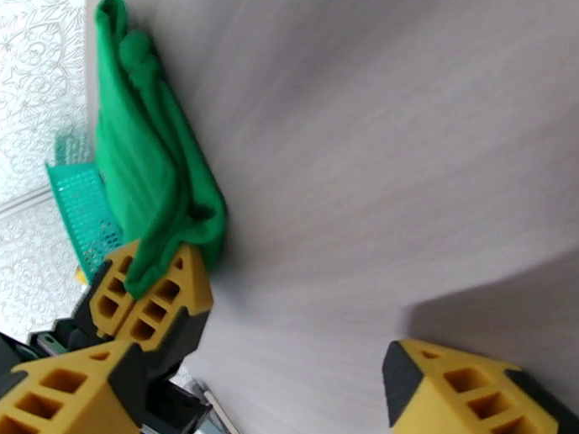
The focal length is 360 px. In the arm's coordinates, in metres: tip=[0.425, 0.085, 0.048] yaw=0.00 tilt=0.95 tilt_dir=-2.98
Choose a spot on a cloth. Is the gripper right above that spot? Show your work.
Cloth: pixel (164, 195)
Where the gripper would land: (361, 305)
Error right in the picture ≈ -0.097 m
Error up in the picture ≈ -0.003 m
Picture right, in the arm's axes = (cos(yaw), sin(yaw)) = (cos(0.00), sin(0.00)) = (1.000, 0.000)
Picture up, in the arm's axes = (-sin(yaw), cos(yaw)) = (0.000, 1.000)
Move = error right × picture right + error up × picture up = -0.097 × (1.000, 0.000) + (-0.003) × (0.000, 1.000) = (-0.097, -0.003) m
Target = tip + move = (0.425, 0.085) + (-0.097, -0.003) = (0.328, 0.082) m
Length of the move = √((-0.097)² + (-0.003)²) = 0.097 m
Lined up (within 0.02 m)? 0.097 ≥ 0.02, so no
